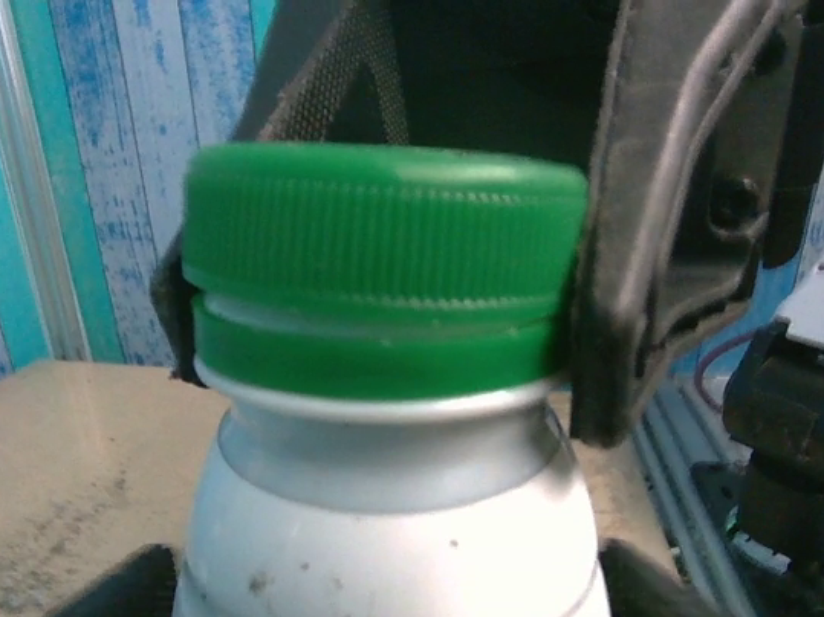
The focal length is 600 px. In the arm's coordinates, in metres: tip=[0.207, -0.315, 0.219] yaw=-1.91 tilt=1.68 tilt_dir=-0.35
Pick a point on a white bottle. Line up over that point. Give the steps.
White bottle: pixel (386, 611)
Going straight down, the gripper lands: below the image
Gap right in the image ≈ 0.001 m
Gap up in the image ≈ -0.032 m, after correcting for the viewing angle (in raw pixels, the point is above the landing spot)
Image right, in the arm's axes = (cos(yaw), sin(yaw)) = (cos(-1.91), sin(-1.91)) = (-0.333, -0.943)
Image up, in the arm's axes = (-sin(yaw), cos(yaw)) = (0.943, -0.333)
Move = gap right × image right + gap up × image up = 0.001 × (-0.333, -0.943) + (-0.032) × (0.943, -0.333) = (-0.031, 0.010) m
New position = tip + move = (0.207, -0.315) + (-0.031, 0.010) = (0.176, -0.305) m
Length of the move = √((-0.031)² + 0.010²) = 0.033 m
Already lined up (within 0.02 m)? 0.033 ≥ 0.02, so no
